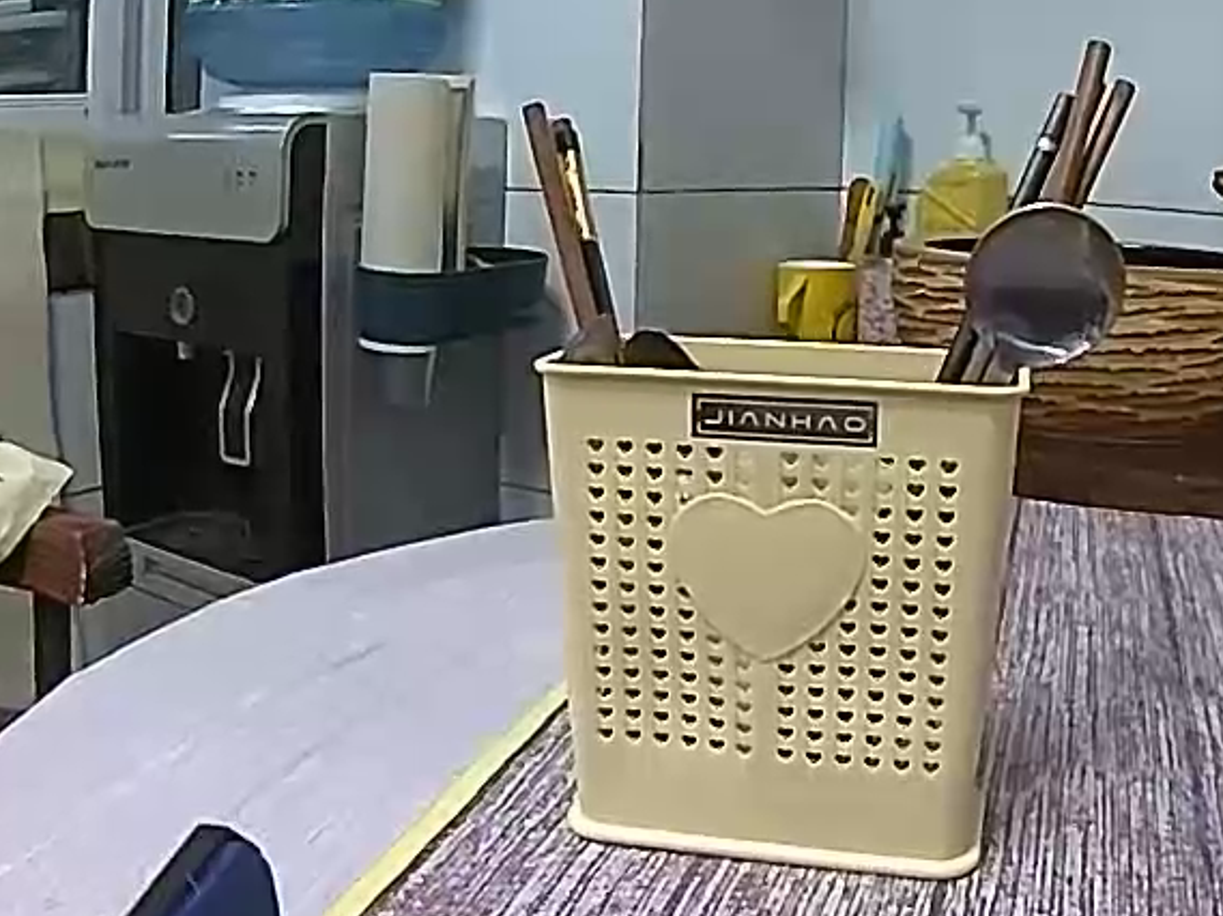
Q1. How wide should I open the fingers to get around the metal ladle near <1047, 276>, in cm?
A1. approx. 4.7 cm

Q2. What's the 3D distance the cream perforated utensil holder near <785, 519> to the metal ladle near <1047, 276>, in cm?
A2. approx. 10.3 cm

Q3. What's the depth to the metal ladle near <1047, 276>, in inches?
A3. approx. 14.8 in

